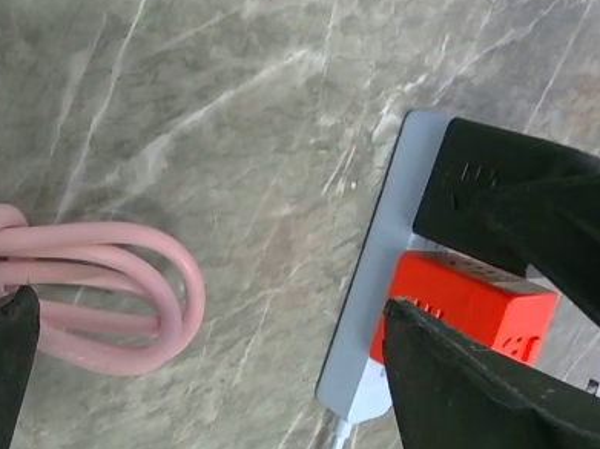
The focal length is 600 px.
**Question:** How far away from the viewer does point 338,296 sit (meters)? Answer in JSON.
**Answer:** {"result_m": 0.332}

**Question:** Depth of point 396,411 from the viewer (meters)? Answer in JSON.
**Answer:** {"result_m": 0.138}

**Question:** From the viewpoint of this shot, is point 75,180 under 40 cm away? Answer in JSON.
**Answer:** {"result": true}

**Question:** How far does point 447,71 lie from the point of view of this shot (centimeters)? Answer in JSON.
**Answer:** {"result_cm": 33.3}

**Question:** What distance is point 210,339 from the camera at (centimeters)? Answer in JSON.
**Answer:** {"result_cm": 27.0}

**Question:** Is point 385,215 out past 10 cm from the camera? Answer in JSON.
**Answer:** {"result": true}

